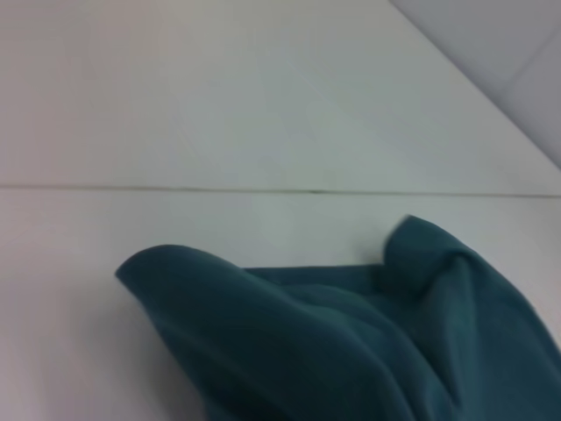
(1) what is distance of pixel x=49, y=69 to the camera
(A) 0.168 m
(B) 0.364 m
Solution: B
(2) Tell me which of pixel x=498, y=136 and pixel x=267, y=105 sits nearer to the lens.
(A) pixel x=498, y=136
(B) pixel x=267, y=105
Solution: B
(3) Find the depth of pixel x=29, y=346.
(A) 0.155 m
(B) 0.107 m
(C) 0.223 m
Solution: C
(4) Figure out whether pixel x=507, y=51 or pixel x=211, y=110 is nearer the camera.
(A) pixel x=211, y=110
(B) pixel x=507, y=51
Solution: A
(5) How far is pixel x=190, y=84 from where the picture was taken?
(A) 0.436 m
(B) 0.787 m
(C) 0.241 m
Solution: A
